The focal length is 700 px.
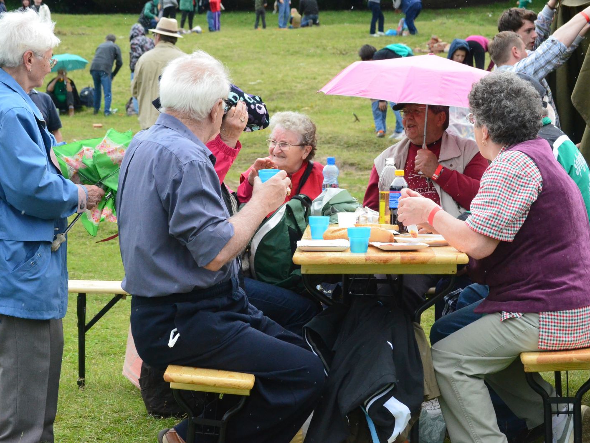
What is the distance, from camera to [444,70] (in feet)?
13.1

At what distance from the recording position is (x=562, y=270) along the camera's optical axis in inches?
108

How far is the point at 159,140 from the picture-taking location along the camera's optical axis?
2652 millimetres

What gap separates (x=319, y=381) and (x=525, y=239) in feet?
3.27

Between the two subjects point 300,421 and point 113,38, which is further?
point 113,38

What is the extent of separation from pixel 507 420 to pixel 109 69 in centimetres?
1279

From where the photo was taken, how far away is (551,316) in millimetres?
2768

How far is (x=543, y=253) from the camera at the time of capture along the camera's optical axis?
9.03 feet

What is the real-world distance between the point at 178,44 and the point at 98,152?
19904mm

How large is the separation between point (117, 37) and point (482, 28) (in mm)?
12376

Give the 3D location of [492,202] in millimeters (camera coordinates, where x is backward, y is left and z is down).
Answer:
(-2712, -762, -73)

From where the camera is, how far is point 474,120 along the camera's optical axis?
118 inches

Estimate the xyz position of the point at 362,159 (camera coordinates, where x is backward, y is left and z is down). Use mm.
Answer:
(-10306, -995, -906)

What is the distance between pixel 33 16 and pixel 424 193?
89.8 inches

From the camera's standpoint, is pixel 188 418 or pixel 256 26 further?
pixel 256 26

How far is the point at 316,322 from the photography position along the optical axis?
3.17m

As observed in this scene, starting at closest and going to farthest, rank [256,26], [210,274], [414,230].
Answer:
[210,274] < [414,230] < [256,26]

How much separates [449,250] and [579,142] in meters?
2.94

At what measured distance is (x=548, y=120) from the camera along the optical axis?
12.3 ft

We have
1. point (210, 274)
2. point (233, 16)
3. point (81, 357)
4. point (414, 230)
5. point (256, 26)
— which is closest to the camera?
point (210, 274)

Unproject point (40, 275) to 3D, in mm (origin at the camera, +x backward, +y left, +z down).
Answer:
(-2919, 1067, 227)

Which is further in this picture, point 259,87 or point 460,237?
point 259,87

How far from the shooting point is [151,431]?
3.56 m
